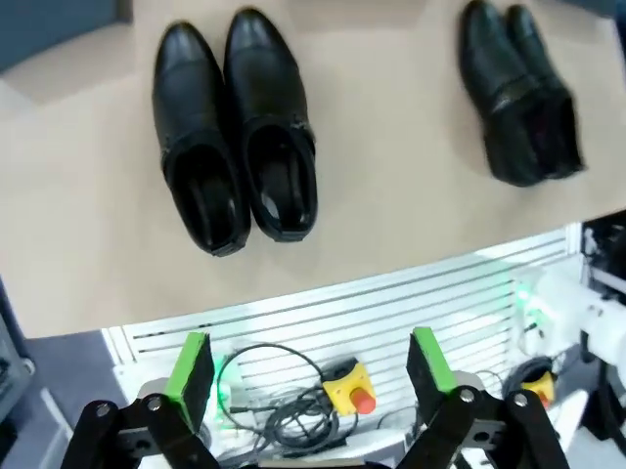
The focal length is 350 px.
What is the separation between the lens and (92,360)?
1364 millimetres

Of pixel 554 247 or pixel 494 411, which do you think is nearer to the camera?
pixel 494 411

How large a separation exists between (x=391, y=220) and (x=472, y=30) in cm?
28.9

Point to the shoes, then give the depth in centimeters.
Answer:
[267, 93], 32.8 centimeters

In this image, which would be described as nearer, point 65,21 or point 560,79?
point 65,21

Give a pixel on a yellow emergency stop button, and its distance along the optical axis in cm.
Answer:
(354, 392), 58.0 cm

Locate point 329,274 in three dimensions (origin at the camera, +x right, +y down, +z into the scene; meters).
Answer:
(0.022, 0.044, 0.454)

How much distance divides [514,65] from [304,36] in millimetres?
274

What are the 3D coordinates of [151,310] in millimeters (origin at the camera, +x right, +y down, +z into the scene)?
(-210, 92, 426)

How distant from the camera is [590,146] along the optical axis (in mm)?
489

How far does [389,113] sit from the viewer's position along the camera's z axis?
424 millimetres

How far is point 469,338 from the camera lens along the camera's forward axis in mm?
684

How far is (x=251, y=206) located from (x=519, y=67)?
0.38 metres

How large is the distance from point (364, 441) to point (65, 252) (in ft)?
2.19

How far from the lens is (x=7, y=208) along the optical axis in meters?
0.36

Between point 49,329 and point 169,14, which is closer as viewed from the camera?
point 169,14

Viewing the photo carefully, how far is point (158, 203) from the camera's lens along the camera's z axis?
0.40 metres

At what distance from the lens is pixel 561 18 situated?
0.43 meters

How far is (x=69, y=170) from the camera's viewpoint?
1.215ft
